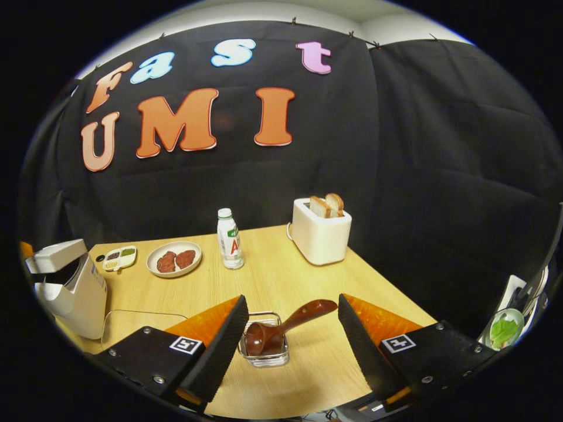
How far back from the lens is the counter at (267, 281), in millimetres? 459
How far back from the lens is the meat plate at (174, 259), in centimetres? 54.0
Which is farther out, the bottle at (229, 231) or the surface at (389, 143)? surface at (389, 143)
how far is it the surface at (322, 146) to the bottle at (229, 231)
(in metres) 0.605
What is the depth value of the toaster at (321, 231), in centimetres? 46.4
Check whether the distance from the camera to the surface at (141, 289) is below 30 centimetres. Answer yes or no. no
